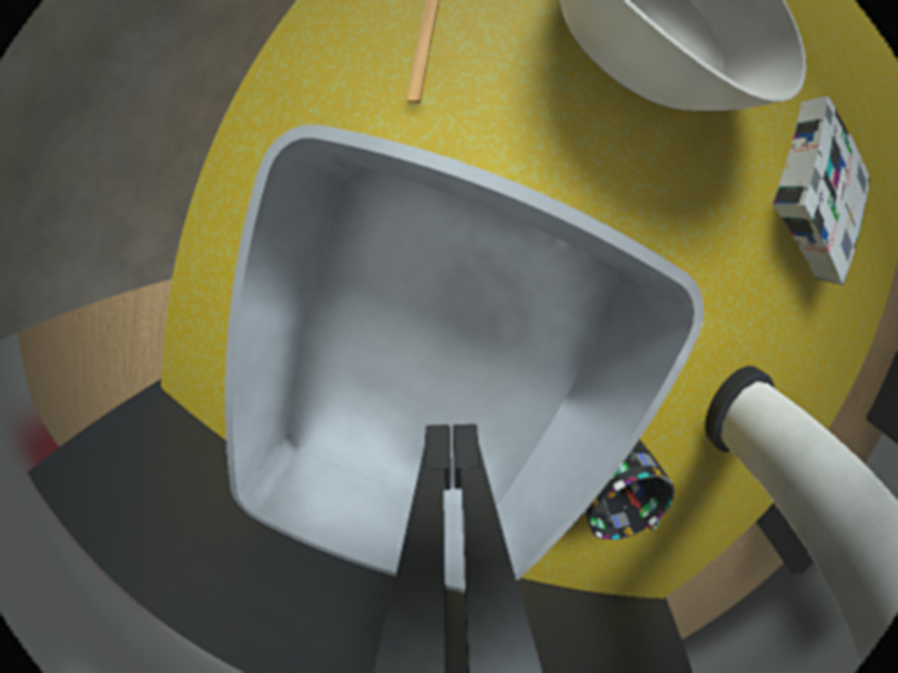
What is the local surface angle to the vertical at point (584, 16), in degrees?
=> 10°
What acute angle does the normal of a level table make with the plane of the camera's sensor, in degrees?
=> 71°
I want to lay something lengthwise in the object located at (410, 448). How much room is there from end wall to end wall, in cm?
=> 24 cm
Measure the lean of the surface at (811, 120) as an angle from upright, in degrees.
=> 0°
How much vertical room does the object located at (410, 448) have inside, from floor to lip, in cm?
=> 9 cm
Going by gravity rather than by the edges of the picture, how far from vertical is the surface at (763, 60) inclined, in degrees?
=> 10°
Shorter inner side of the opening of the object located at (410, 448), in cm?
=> 20 cm
